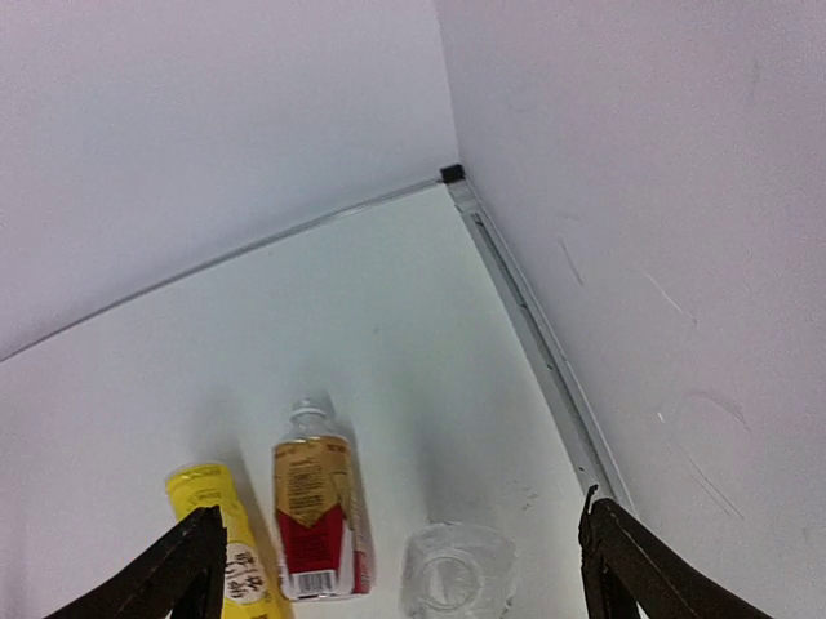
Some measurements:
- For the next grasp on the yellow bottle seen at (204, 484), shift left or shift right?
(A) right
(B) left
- B
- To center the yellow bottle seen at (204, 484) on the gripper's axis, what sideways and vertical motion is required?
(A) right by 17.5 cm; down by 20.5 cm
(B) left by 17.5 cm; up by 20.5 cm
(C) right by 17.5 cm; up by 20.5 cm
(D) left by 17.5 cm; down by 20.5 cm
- D
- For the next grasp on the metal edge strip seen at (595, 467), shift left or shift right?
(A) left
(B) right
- B
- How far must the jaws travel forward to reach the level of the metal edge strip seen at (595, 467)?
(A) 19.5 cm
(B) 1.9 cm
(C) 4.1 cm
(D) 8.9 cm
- A
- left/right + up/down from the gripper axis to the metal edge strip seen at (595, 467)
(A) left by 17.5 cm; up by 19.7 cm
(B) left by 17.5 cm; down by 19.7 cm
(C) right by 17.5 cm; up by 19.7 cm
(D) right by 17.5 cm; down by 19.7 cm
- D
